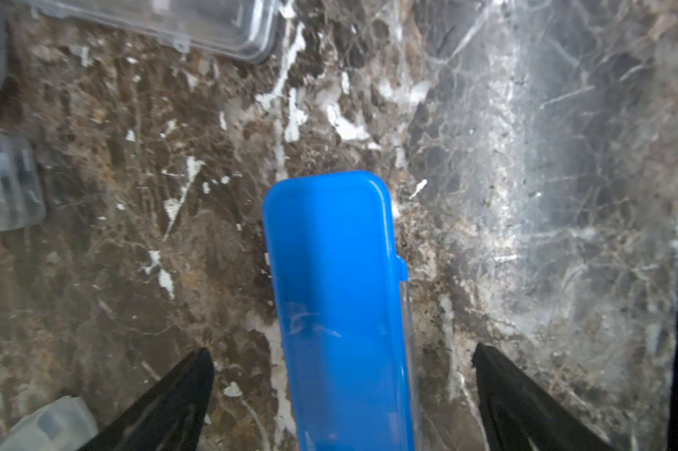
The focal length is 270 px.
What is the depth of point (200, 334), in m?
0.138
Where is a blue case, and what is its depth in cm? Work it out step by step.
Position in the image: (336, 302)
Edge pixels: (280, 326), (406, 306)
Size in the image = √((406 - 280)² + (326 - 306)²) = 128 px
True size ≈ 4.9 cm
Distance from the camera = focal length · true size / size in the image = 270 · 4.9 / 128 = 10.3 cm
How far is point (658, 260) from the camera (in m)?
0.099
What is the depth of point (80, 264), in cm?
14.5
